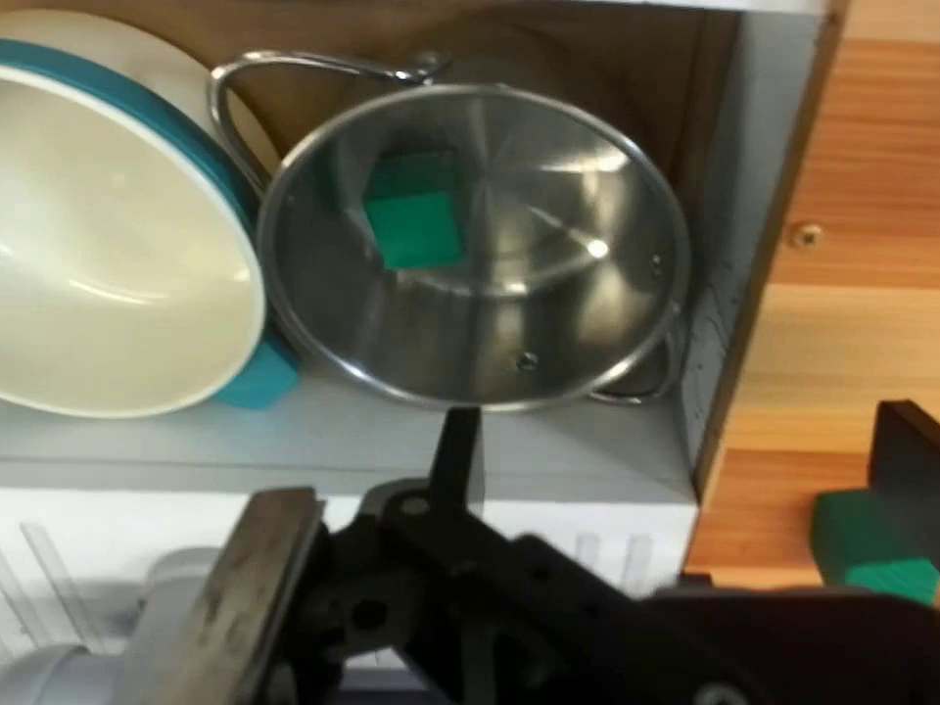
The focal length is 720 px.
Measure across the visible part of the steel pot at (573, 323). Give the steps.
True span ≈ 12.7 cm
Opposite edges: (259, 228), (690, 263)
Span in the image = √((690 − 259)² + (263 − 228)²) = 432 px
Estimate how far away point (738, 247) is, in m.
0.20
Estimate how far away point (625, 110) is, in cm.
21.8
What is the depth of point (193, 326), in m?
0.25
